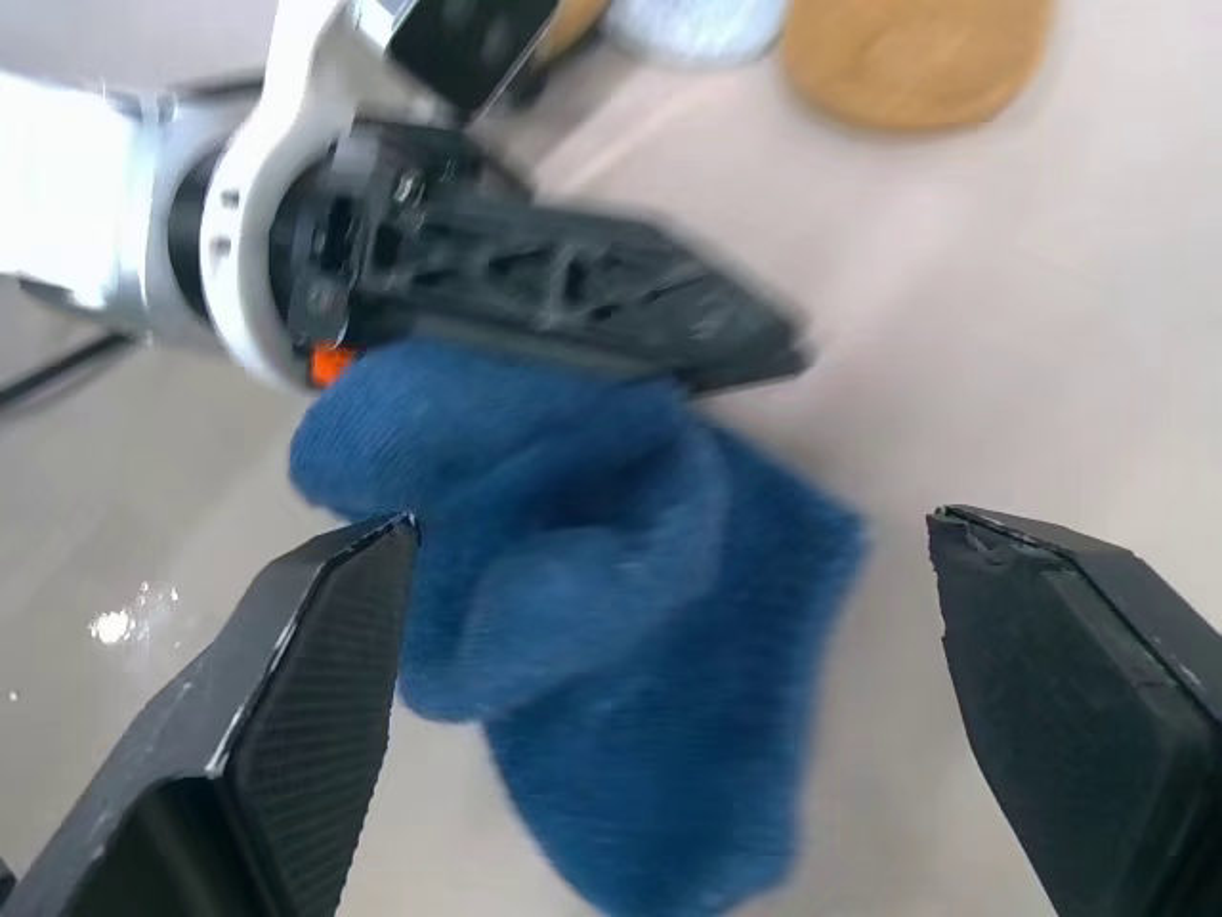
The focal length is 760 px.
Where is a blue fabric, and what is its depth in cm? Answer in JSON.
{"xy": [631, 583], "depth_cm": 12.6}
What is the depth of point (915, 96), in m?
0.218
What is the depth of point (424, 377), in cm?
13.2
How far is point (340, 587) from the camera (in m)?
0.076
